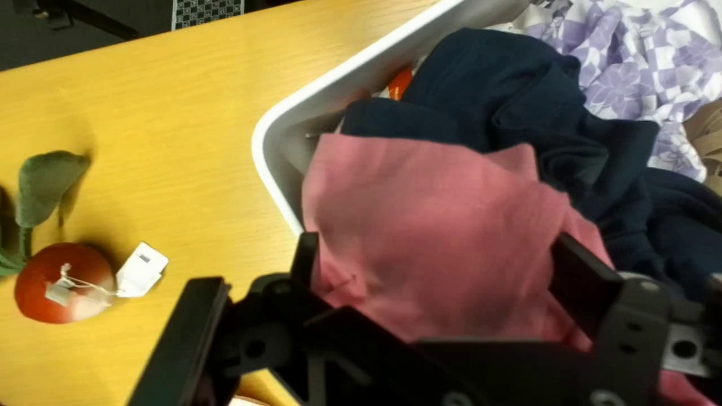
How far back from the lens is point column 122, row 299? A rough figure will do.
0.44m

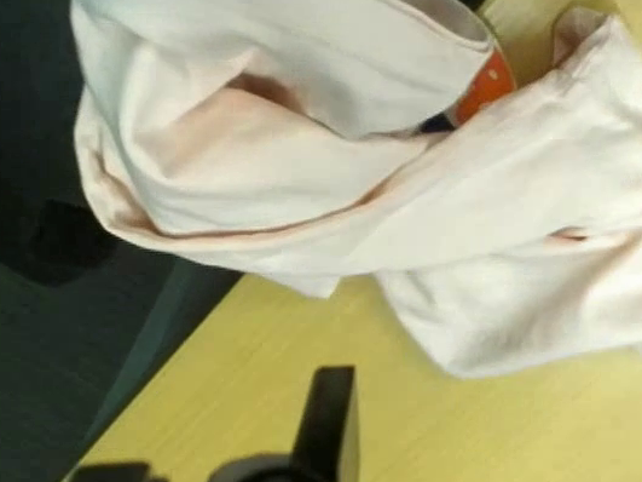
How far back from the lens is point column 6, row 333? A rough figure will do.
1.45m

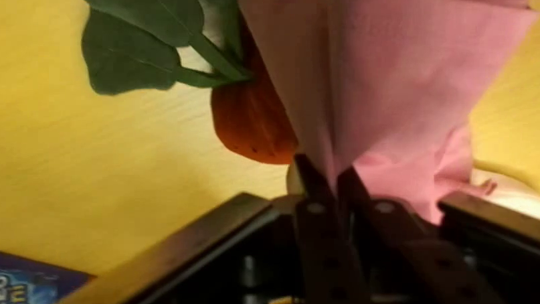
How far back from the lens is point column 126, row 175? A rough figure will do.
0.37m

